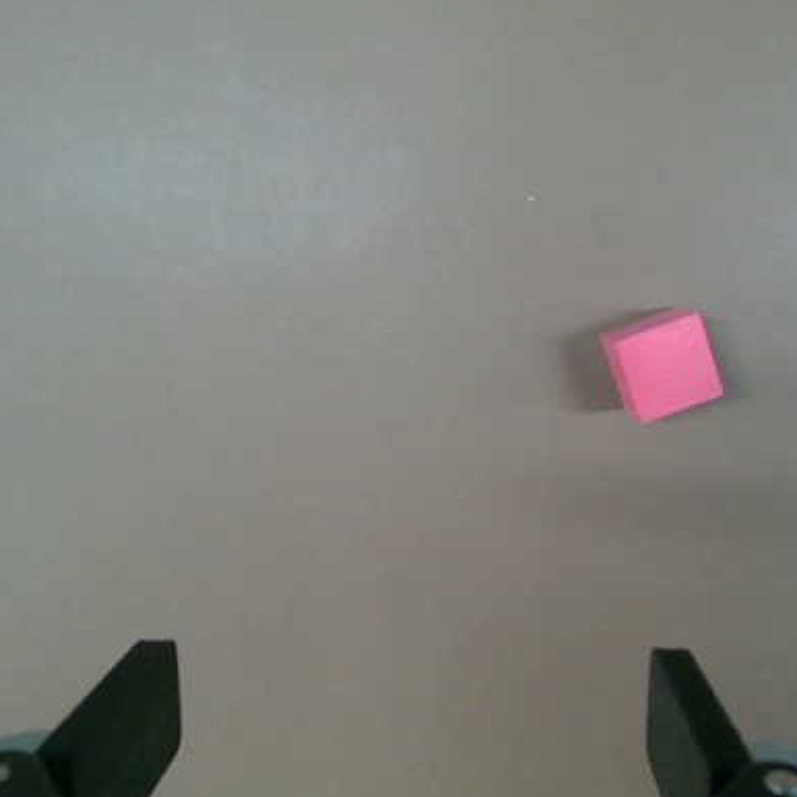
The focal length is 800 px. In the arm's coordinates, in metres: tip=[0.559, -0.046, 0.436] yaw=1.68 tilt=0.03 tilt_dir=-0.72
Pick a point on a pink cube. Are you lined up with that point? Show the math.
Pink cube: at (665, 368)
Where the gripper would land: (465, 409)
Error right in the image ≈ 0.135 m
Error up in the image ≈ 0.033 m
Image right, in the arm's axes = (cos(yaw), sin(yaw)) = (cos(1.68), sin(1.68)) = (-0.109, 0.994)
Image up, in the arm's axes = (-sin(yaw), cos(yaw)) = (-0.994, -0.109)
Move = error right × image right + error up × image up = 0.135 × (-0.109, 0.994) + 0.033 × (-0.994, -0.109) = (-0.048, 0.131) m
New position = tip + move = (0.559, -0.046) + (-0.048, 0.131) = (0.511, 0.085) m
Distance to move = √((-0.048)² + 0.131²) = 0.140 m
Lined up (within 0.02 m)? 0.140 ≥ 0.02, so no
